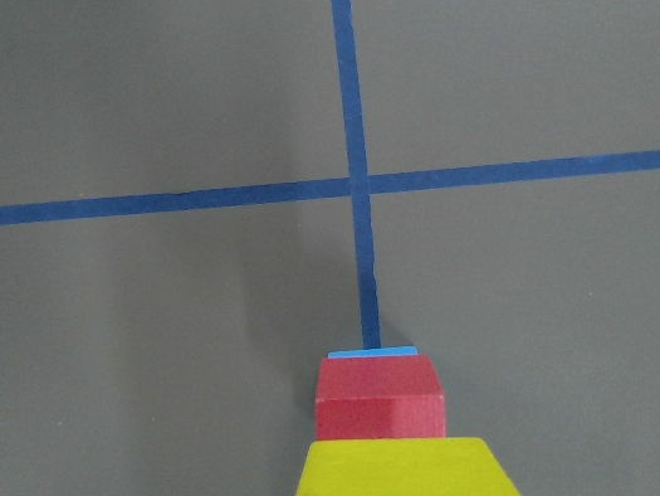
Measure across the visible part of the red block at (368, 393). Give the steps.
True size ≈ 5.1 cm
Opposite edges: (316, 395), (443, 392)
Size in pixels = sqrt((443 - 316)^2 + (395 - 392)^2) = 127 px
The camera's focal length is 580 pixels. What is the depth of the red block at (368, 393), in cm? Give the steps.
Depth = focal length * true size / size in pixels = 580 * 5.1 / 127 = 23.3 cm
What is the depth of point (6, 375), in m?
0.322
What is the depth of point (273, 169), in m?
0.312
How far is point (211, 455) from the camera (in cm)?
32.7
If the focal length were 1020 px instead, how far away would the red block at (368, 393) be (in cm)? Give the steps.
Depth = focal length * true size / size in pixels = 1020 * 5.1 / 127 = 41.0 cm
